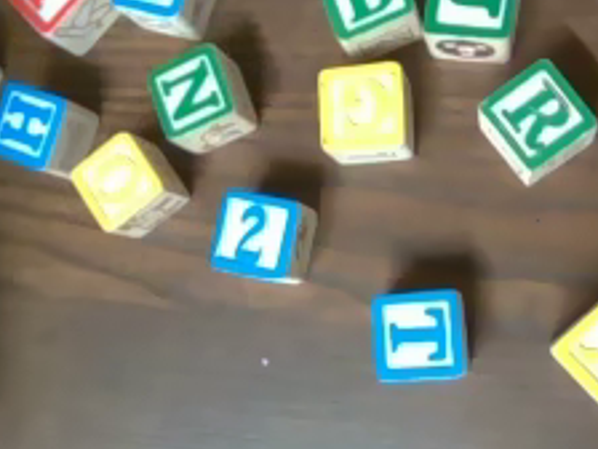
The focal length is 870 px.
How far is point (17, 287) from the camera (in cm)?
38.2
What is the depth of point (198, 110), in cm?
32.8
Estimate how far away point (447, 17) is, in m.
0.303
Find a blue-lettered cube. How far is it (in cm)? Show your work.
Pixel: (423, 332)
Endpoints: (373, 341), (466, 332)
Span in the image = sqrt((466 - 373)^2 + (341 - 332)^2) = 93 px
Physical span: about 3.2 cm
Distance from the camera = focal length * physical span / span in the image = 870 * 3.2 / 93 = 29.9 cm
